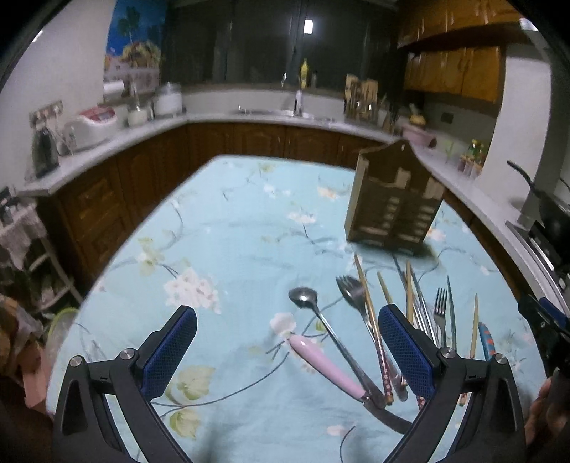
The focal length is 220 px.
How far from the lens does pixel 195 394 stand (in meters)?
0.159

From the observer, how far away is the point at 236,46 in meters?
1.463

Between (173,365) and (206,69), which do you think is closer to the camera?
(173,365)

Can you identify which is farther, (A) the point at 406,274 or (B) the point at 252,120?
(B) the point at 252,120

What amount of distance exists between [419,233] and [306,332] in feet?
0.798

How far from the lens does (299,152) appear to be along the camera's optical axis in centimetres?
136.4

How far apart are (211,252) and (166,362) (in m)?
0.250

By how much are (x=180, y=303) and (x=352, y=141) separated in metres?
1.338

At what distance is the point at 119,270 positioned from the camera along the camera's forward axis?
25.3 centimetres

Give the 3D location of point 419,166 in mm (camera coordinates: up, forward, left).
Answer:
(121, 320, -225)

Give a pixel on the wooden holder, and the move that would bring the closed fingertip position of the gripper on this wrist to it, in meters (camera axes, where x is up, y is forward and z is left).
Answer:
[394, 199], offset (0.092, 0.176, -0.161)

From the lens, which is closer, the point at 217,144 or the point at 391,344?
the point at 391,344

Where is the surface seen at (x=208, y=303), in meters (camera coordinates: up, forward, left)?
(-0.074, 0.241, 0.088)

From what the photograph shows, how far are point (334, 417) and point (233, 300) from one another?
16.8cm

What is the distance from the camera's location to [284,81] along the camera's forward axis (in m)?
1.642

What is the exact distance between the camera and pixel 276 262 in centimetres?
30.8

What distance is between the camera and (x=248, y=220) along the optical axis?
0.382 metres

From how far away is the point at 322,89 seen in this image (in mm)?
1648
